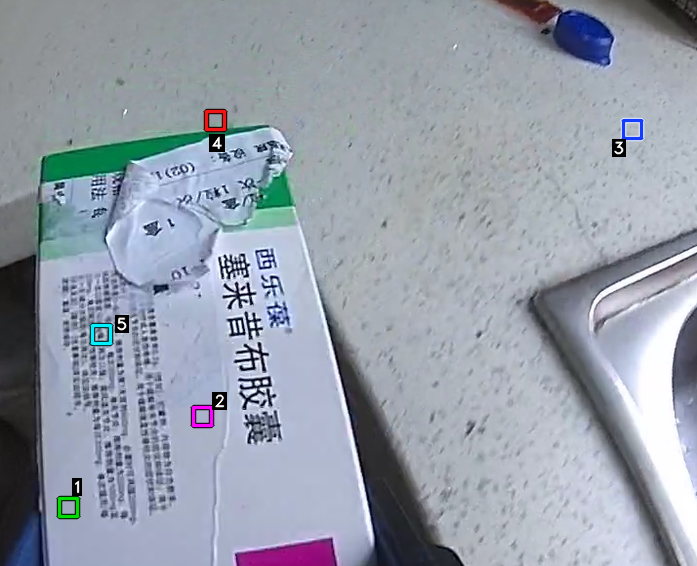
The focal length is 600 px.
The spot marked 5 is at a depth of 104 mm.
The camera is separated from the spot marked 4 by 307 mm.
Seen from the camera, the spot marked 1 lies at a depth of 86 mm.
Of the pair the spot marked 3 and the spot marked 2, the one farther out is the spot marked 3.
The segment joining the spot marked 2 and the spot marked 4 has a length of 240 mm.
